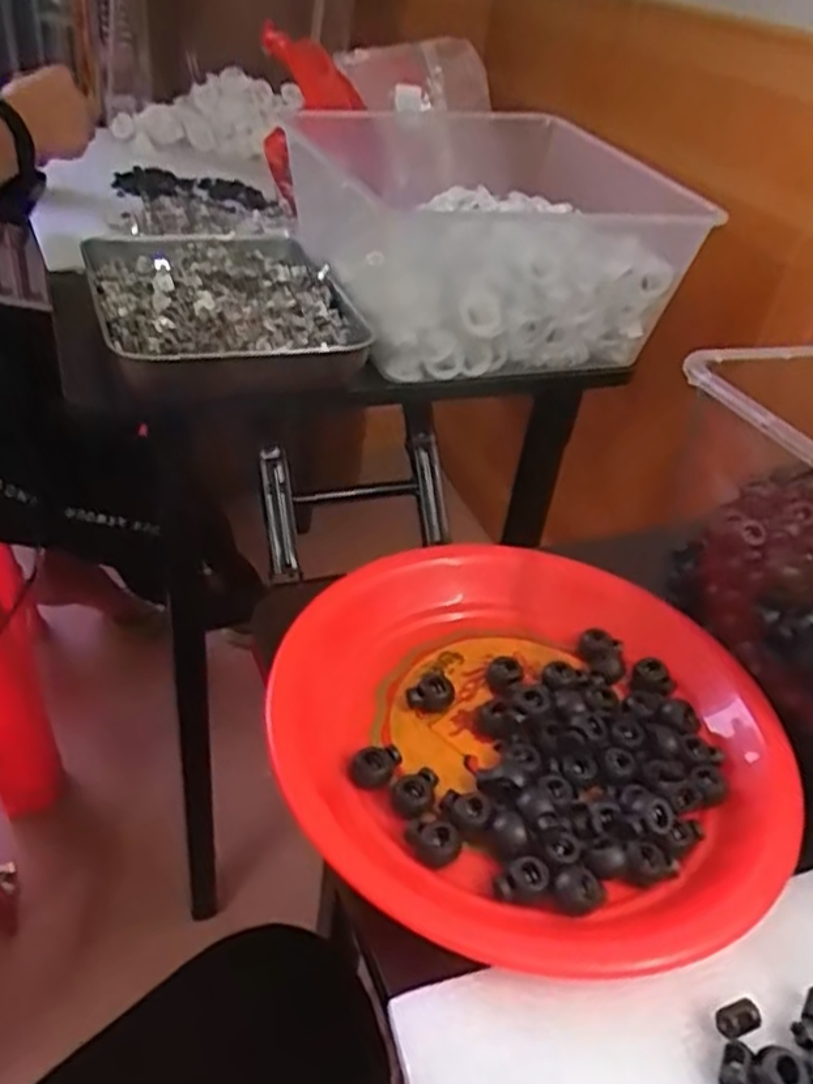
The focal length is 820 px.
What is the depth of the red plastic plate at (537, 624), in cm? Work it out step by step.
Opposite edges: (270, 761), (796, 761)
True span ≈ 23.7 cm
Apparent span = 796 − 270 = 526 px
Depth = focal length × true span / apparent span = 820 × 23.7 / 526 = 36.9 cm
